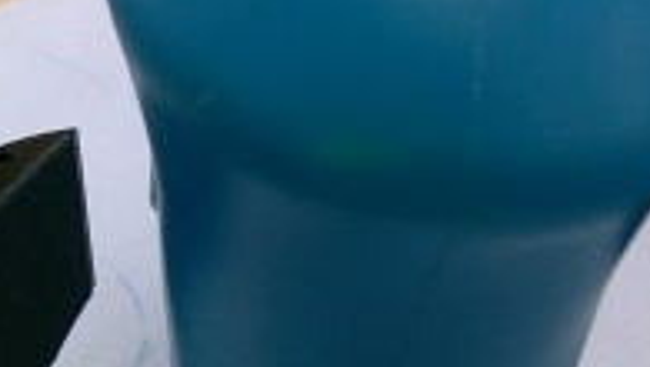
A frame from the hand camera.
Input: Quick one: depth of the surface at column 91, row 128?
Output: 28.8 centimeters
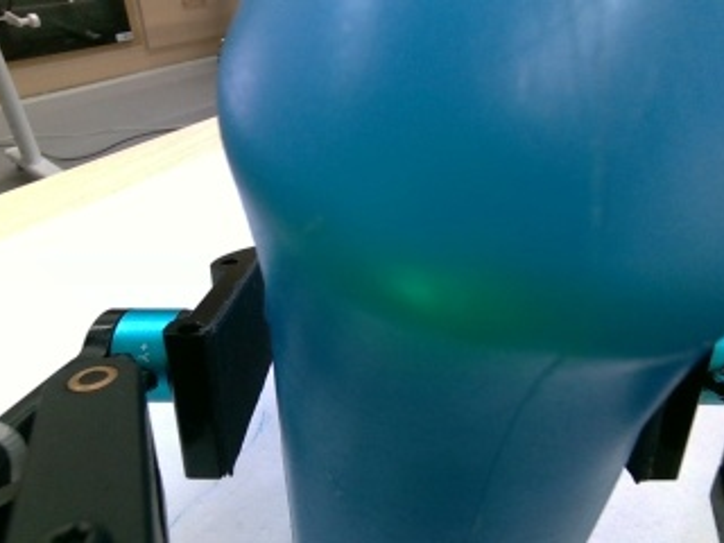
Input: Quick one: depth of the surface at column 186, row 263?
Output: 27.3 centimeters
